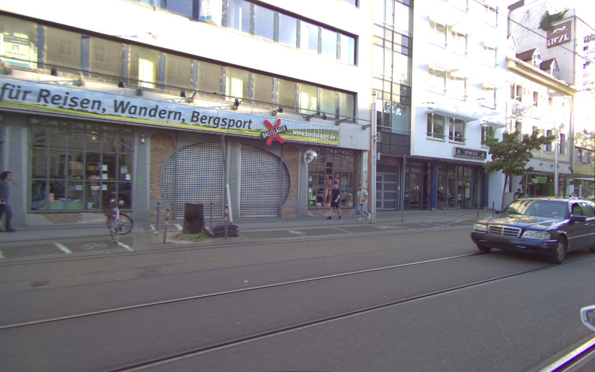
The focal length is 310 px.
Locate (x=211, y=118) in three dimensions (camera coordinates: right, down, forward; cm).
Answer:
(-376, -283, 1294)

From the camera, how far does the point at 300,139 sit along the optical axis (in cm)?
1523

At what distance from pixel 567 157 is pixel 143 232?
4010 cm

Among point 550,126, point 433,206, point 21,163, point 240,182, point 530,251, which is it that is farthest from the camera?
point 550,126

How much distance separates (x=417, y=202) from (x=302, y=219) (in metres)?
11.9

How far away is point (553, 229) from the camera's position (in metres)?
6.86

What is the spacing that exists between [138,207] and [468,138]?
22.3 m

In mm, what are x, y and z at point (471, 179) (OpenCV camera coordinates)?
(14405, -725, 25592)

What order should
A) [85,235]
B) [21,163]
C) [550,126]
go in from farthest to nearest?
[550,126]
[21,163]
[85,235]

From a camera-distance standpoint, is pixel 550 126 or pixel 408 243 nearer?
pixel 408 243

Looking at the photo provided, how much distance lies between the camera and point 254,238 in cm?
897

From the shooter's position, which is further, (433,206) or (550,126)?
(550,126)

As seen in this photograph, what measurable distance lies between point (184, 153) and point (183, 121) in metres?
1.42

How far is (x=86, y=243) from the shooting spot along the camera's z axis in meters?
7.57

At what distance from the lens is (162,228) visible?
31.9 feet

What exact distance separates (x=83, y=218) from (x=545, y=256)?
14297 mm

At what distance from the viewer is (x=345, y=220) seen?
13.7m

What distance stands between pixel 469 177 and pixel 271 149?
20.8m

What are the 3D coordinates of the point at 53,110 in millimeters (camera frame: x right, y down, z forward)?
(-8312, -2512, 10283)

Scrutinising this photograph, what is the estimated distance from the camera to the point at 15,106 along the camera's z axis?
386 inches

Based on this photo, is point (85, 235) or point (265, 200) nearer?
point (85, 235)

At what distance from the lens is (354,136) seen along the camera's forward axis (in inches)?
669

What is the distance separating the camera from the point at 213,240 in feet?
27.6
